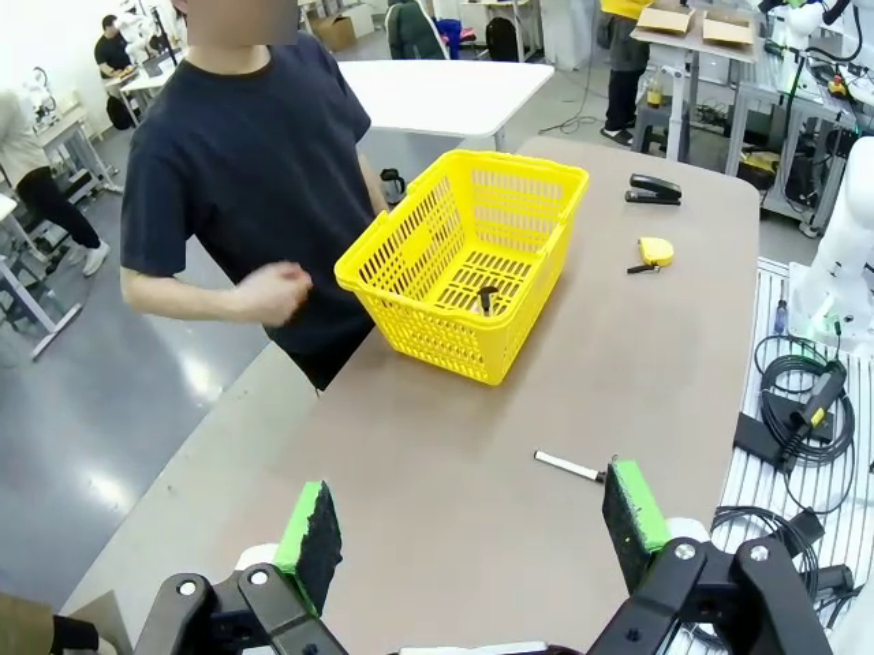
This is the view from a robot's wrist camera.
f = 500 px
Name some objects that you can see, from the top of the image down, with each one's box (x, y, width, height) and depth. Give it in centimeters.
- cardboard box: [703, 10, 52, 36], 172.5 cm
- cardboard box: [311, 15, 45, 37], 468.7 cm
- black backpack: [486, 16, 33, 45], 383.8 cm
- black backpack: [107, 96, 27, 35], 442.9 cm
- yellow plastic basket: [335, 150, 254, 235], 87.7 cm
- black stapler: [625, 173, 56, 33], 92.2 cm
- yellow tape measure: [639, 237, 36, 30], 81.6 cm

